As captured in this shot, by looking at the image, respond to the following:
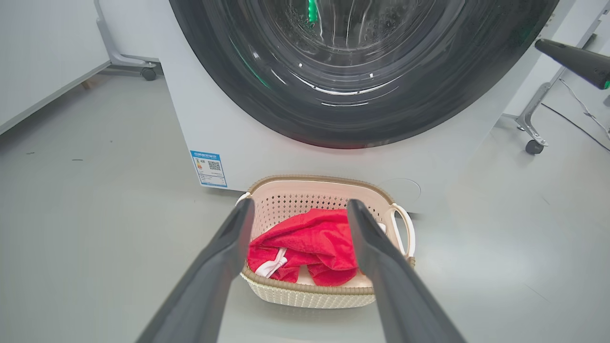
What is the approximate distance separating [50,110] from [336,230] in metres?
1.128

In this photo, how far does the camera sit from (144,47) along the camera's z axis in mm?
938

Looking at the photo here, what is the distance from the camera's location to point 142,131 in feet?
2.543

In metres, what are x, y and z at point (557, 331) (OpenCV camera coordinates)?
(0.501, 0.294, 0.432)

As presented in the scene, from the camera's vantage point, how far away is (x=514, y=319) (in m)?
0.444

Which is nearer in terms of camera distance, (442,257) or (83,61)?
(442,257)

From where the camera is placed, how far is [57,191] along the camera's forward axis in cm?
56.5

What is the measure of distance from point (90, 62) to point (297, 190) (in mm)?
1027

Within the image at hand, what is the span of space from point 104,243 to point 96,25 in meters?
0.917

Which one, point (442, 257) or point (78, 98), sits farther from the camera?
point (78, 98)

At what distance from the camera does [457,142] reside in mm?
427

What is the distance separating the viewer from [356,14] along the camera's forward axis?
340mm

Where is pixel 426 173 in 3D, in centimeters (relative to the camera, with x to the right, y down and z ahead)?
(25.1, -2.1, 48.5)

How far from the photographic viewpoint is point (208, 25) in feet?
1.050

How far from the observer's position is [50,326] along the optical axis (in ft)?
1.194

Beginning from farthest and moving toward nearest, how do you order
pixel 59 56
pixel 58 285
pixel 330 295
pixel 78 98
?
pixel 78 98
pixel 59 56
pixel 58 285
pixel 330 295

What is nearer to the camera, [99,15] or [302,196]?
[302,196]

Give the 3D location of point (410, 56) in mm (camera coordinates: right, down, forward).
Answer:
(160, -194, 352)

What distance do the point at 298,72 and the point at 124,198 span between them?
0.528 meters

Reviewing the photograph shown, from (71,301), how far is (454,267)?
0.764 metres

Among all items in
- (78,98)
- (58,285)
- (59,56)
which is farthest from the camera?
(78,98)

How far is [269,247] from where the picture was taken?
432 mm

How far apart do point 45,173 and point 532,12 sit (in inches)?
41.33
